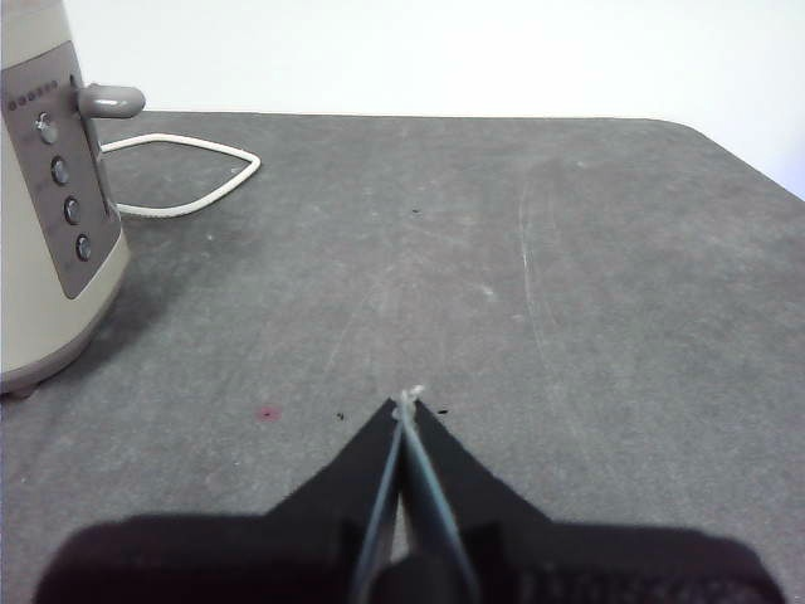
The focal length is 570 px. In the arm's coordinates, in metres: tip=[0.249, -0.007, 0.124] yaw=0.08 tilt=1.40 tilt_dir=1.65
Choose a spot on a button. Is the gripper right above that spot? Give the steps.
Button: at (59, 171)
Spot straight below the gripper: below the image
Offset right in the image ≈ -0.169 m
Offset up in the image ≈ 0.165 m
Image right, in the arm's axes = (cos(yaw), sin(yaw)) = (cos(0.08), sin(0.08)) = (0.997, 0.080)
Image up, in the arm's axes = (-sin(yaw), cos(yaw)) = (-0.080, 0.997)
Move = offset right * image right + offset up * image up = -0.169 * (0.997, 0.080) + 0.165 * (-0.080, 0.997) = (-0.182, 0.151) m
Goal = tip + move = (0.249, -0.007) + (-0.182, 0.151) = (0.067, 0.144) m
Length of the move = sqrt((-0.182)^2 + 0.151^2) = 0.236 m
Lined up (within 0.02 m)? 0.236 >= 0.02, so no
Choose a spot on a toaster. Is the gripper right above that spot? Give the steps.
Toaster: at (49, 213)
Spot straight below the gripper: below the image
Offset right in the image ≈ -0.169 m
Offset up in the image ≈ 0.148 m
Image right, in the arm's axes = (cos(yaw), sin(yaw)) = (cos(0.08), sin(0.08)) = (0.997, 0.080)
Image up, in the arm's axes = (-sin(yaw), cos(yaw)) = (-0.080, 0.997)
Move = offset right * image right + offset up * image up = -0.169 * (0.997, 0.080) + 0.148 * (-0.080, 0.997) = (-0.180, 0.134) m
Goal = tip + move = (0.249, -0.007) + (-0.180, 0.134) = (0.069, 0.127) m
Length of the move = sqrt((-0.180)^2 + 0.134^2) = 0.224 m
Lined up (within 0.02 m)? 0.224 >= 0.02, so no
